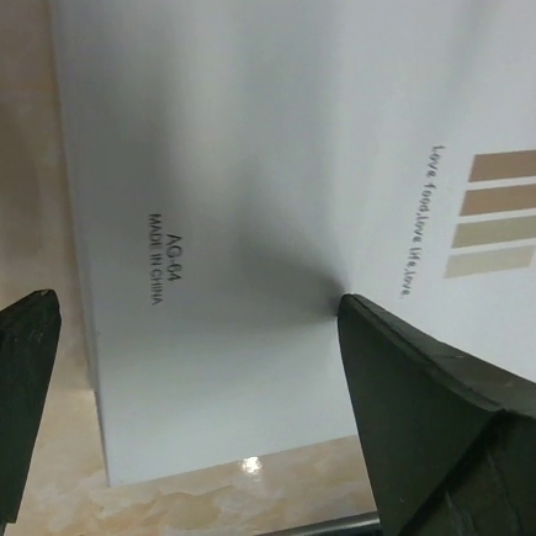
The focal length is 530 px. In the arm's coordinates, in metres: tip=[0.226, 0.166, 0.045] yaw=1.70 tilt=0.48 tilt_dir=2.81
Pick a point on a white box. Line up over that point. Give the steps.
White box: at (307, 86)
Spot straight below the gripper: (194, 309)
Gap right in the image ≈ 0.024 m
Gap up in the image ≈ 0.061 m
Image right, in the arm's axes = (cos(yaw), sin(yaw)) = (cos(1.70), sin(1.70)) = (-0.129, 0.992)
Image up, in the arm's axes = (-sin(yaw), cos(yaw)) = (-0.992, -0.129)
Move = gap right * image right + gap up * image up = 0.024 * (-0.129, 0.992) + 0.061 * (-0.992, -0.129) = (-0.064, 0.016) m
Target = tip + move = (0.226, 0.166) + (-0.064, 0.016) = (0.162, 0.182) m
Length of the move = sqrt((-0.064)^2 + 0.016^2) = 0.066 m
Lined up before the move (within 0.02 m)? 0.066 >= 0.02, so no
